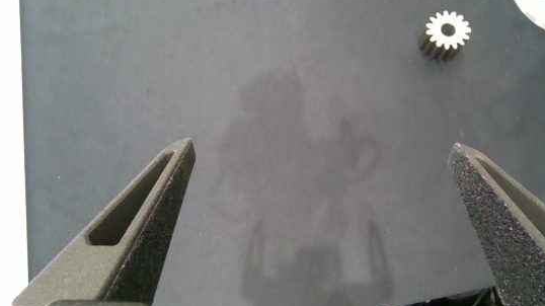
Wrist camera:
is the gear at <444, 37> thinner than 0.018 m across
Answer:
No
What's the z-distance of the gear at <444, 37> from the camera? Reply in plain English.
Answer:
Estimated at 0.320 m.
